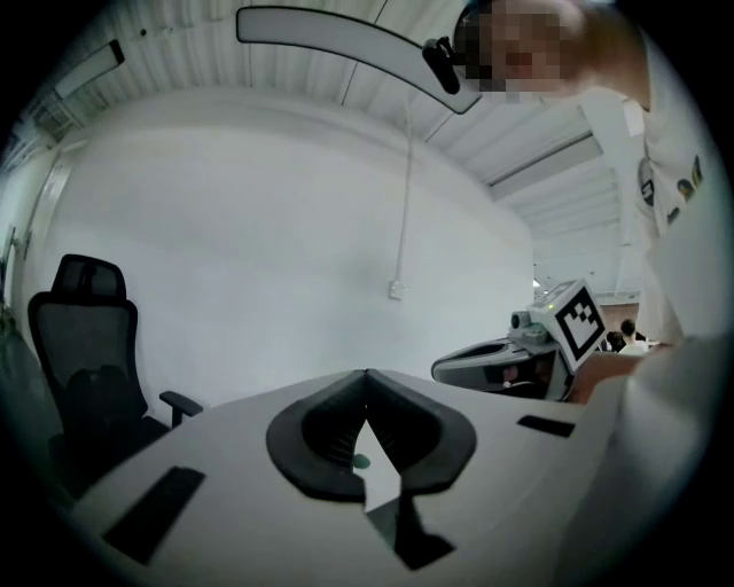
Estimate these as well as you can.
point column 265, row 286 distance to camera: 28 in
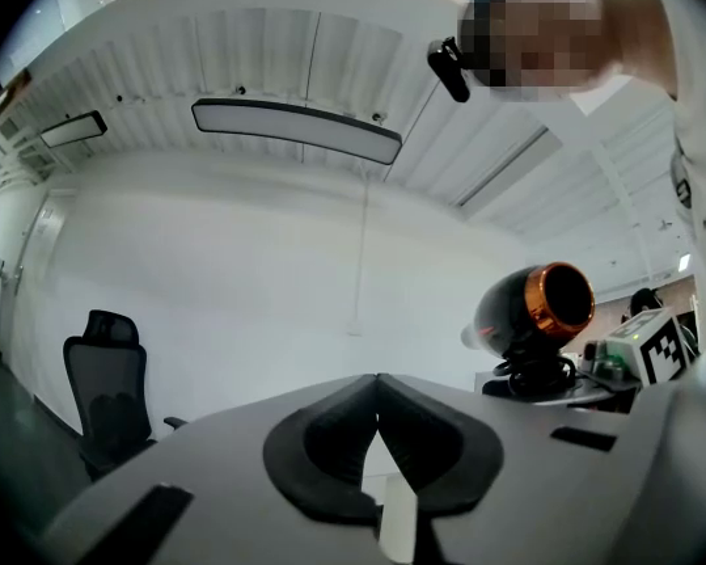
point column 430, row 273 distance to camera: 59 in
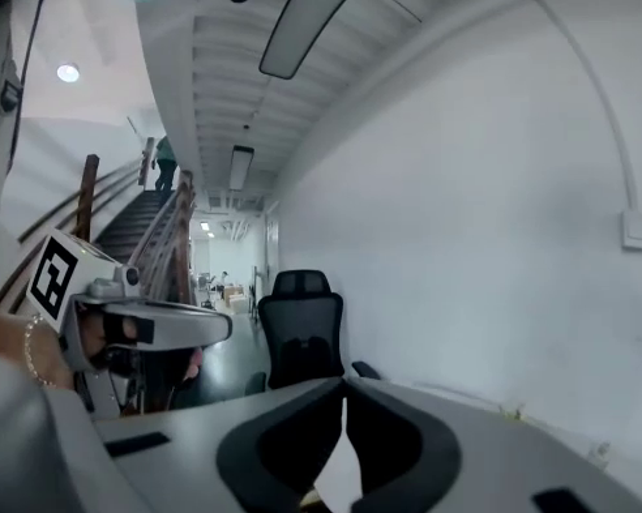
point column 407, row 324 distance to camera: 32 in
